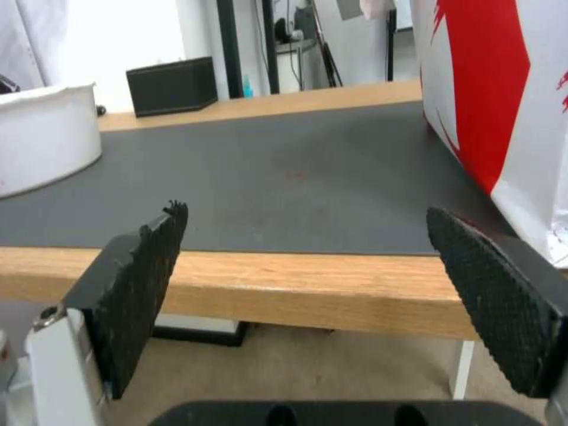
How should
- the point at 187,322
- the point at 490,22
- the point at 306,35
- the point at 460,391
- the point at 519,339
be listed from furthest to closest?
the point at 306,35, the point at 187,322, the point at 460,391, the point at 490,22, the point at 519,339

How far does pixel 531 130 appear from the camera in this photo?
0.540 ft

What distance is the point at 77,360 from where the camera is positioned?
0.209 ft

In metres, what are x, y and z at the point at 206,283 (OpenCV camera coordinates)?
(-0.063, 0.042, 0.229)

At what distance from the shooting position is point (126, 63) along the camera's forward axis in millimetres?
911

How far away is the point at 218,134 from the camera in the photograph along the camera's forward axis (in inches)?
21.25

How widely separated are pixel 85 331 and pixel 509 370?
0.376 ft

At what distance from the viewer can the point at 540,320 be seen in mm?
72

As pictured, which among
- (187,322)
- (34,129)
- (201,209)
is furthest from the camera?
(187,322)

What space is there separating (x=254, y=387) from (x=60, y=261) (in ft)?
3.006

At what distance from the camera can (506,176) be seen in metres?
0.187

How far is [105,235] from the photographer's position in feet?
0.947

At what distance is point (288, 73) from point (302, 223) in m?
1.776

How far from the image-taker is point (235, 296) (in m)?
0.225

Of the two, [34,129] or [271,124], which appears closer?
[34,129]

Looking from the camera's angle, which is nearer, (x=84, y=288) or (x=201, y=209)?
(x=84, y=288)

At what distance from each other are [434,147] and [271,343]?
991 mm

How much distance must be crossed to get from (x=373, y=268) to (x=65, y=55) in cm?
115.3

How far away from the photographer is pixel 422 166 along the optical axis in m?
0.324

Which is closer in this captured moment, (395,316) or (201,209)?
(395,316)

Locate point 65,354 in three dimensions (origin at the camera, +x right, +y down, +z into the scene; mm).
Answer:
(-49, 24, 64)

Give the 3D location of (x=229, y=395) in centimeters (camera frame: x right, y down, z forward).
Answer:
(-20.5, 50.0, 104.8)

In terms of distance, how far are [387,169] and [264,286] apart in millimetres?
190
